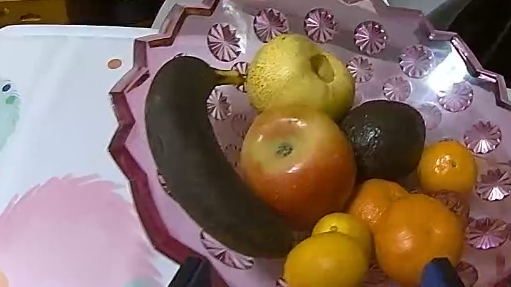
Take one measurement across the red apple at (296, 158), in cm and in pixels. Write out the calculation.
Physical size ≈ 6.6 cm
Endpoints: (254, 122), (346, 201)
Size in pixels = √((346 - 254)² + (201 - 122)²) = 121 px
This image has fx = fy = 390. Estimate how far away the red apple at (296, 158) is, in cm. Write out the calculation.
Distance from the camera = focal length · physical size / size in pixels = 390 · 6.6 / 121 = 21.3 cm
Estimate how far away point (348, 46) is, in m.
0.309
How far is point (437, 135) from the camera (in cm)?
29.0
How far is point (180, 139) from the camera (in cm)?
17.0
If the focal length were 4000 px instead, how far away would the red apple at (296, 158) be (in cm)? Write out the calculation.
Distance from the camera = focal length · physical size / size in pixels = 4000 · 6.6 / 121 = 218.2 cm
